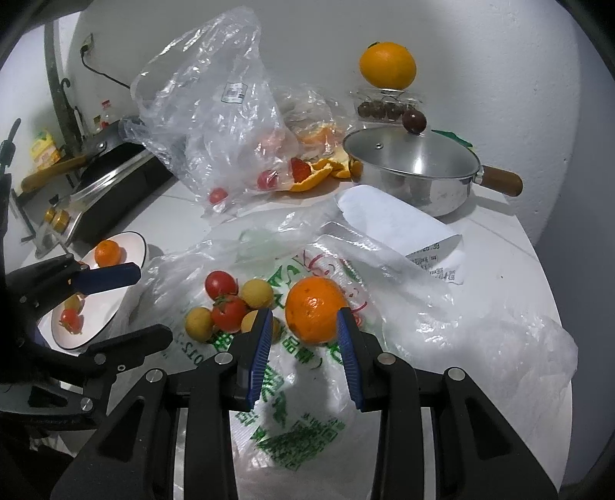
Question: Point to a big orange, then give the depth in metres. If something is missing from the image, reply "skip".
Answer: (388, 65), 0.262 meters

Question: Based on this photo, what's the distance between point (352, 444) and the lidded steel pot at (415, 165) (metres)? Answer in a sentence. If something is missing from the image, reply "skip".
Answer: It's about 0.276 meters.

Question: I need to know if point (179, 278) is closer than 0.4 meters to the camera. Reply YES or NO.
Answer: YES

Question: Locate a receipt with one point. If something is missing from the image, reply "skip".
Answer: (396, 223)

